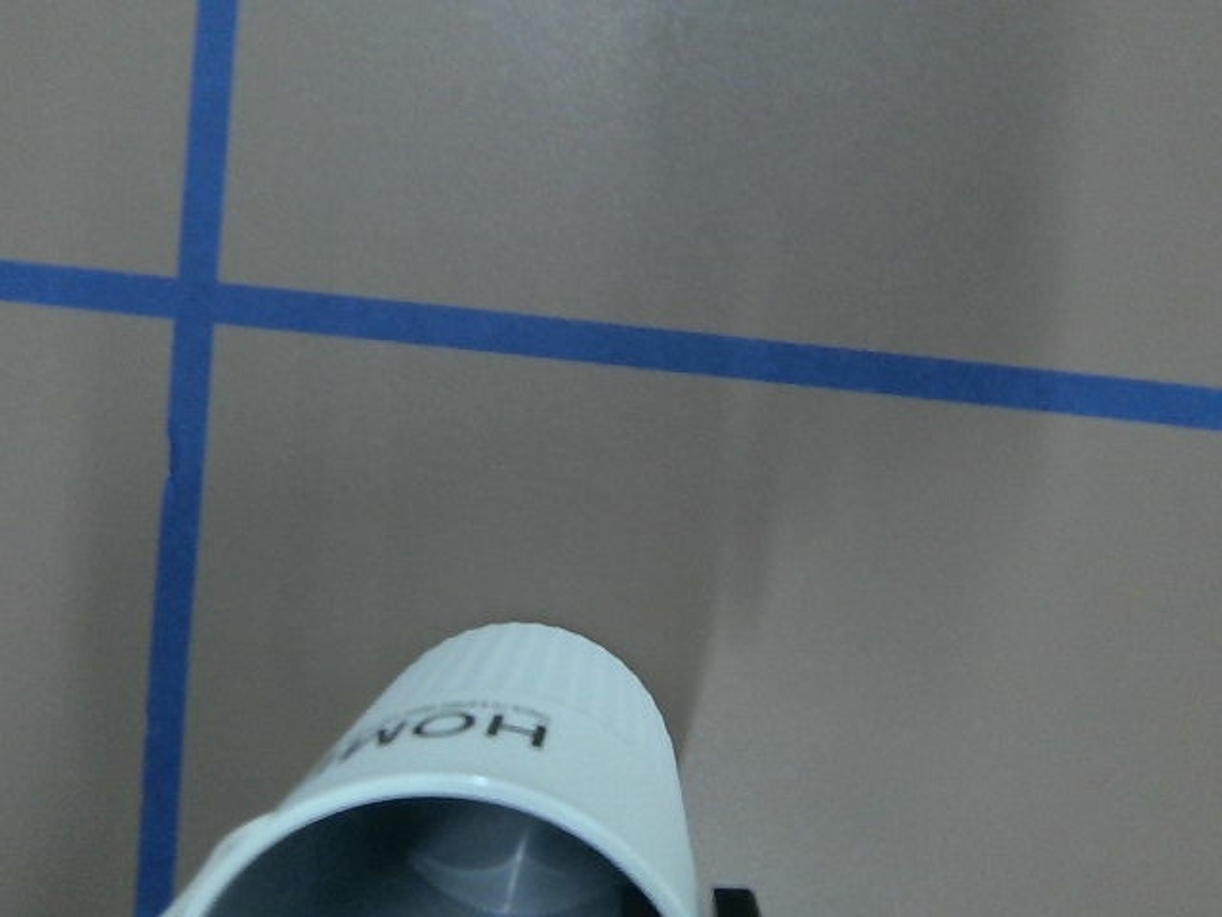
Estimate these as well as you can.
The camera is 218 millimetres above the table.
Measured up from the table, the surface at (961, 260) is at 0 millimetres.
